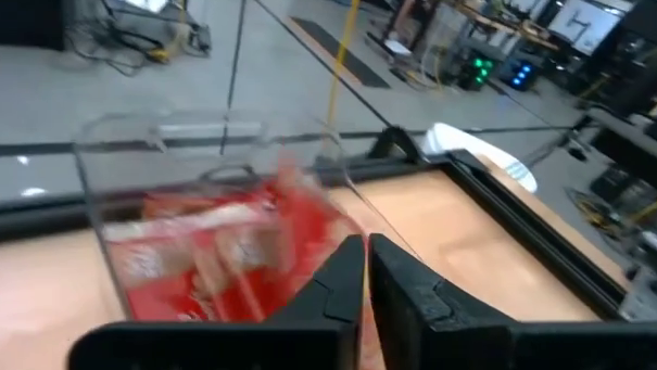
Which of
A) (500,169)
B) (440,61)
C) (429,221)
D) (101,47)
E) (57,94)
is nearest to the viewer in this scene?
(429,221)

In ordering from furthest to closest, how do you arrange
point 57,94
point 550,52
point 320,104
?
point 550,52 → point 320,104 → point 57,94

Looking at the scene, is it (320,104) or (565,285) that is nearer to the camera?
(565,285)

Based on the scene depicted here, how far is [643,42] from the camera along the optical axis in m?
4.06

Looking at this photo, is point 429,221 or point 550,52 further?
point 550,52

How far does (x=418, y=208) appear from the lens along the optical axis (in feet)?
1.43

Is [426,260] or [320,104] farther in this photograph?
[320,104]

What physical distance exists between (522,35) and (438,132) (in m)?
4.13

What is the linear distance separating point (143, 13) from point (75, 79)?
0.82 metres

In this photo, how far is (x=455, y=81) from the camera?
14.272 feet

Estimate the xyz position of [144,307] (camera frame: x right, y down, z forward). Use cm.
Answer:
(-10.4, 7.0, 19.8)

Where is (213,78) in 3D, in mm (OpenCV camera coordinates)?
(-733, -679, 2263)

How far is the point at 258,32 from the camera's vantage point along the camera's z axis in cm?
316.2

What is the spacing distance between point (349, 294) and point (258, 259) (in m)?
0.18

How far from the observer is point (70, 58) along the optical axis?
72.73 inches

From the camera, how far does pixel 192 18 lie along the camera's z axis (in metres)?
2.59

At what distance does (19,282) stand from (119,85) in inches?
76.56

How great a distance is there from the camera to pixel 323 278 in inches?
2.89

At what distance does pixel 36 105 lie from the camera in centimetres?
150.4

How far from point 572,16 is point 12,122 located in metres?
5.57

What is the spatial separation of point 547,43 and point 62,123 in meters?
5.41

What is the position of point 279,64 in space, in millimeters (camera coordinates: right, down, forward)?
(-385, -952, 2804)

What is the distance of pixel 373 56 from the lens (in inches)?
154.96
